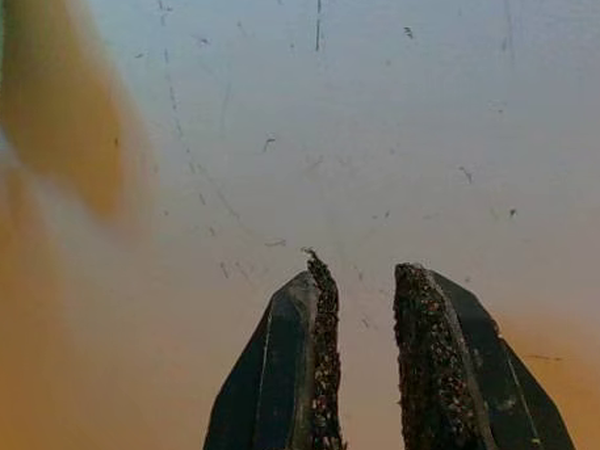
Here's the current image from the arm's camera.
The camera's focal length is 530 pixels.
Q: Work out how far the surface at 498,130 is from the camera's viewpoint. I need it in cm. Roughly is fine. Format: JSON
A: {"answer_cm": 13}
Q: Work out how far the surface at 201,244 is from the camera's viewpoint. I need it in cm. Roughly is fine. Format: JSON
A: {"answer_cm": 21}
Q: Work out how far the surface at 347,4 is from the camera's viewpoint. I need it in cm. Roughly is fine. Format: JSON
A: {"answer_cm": 14}
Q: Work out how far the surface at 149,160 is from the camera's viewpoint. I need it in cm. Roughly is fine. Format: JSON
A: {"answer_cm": 20}
